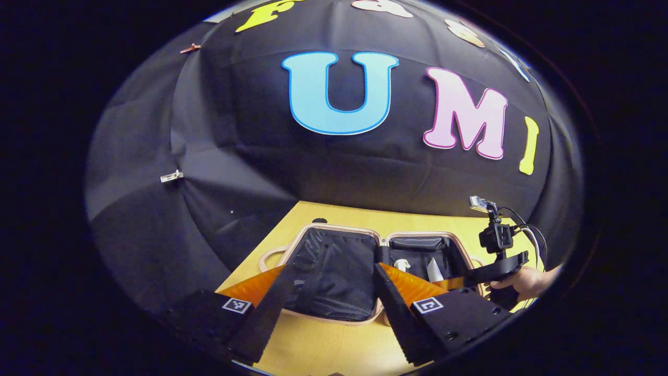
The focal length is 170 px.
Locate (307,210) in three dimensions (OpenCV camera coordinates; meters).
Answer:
(-0.102, 0.088, 0.667)

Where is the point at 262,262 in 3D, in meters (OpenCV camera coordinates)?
(-0.183, 0.211, 0.369)

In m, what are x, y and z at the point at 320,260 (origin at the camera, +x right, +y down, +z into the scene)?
(-0.031, 0.202, 0.393)

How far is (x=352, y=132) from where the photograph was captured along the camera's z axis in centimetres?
44.2

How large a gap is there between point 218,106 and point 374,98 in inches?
21.90

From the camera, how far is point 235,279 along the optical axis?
1.022 feet

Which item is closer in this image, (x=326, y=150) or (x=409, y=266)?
(x=409, y=266)

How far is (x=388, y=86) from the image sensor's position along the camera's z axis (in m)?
0.363

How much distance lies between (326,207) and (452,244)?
506 millimetres

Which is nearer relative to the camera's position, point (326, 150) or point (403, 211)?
point (326, 150)

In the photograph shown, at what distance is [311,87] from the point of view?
39.1cm

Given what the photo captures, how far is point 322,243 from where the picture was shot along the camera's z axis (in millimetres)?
450

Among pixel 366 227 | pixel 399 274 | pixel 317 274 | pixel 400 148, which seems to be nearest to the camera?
pixel 399 274

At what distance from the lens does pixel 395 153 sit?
0.471 metres

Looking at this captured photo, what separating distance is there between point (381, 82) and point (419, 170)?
33.3 cm

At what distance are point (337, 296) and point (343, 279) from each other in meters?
0.052

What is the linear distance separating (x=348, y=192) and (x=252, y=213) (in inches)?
16.31

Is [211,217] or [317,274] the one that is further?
[211,217]

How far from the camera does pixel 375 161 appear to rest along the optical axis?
50.2 cm

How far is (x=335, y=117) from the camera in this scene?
42.6cm

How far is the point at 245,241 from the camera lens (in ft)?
2.016

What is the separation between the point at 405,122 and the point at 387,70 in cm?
18.9

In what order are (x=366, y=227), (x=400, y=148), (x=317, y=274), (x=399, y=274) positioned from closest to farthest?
(x=399, y=274), (x=317, y=274), (x=400, y=148), (x=366, y=227)
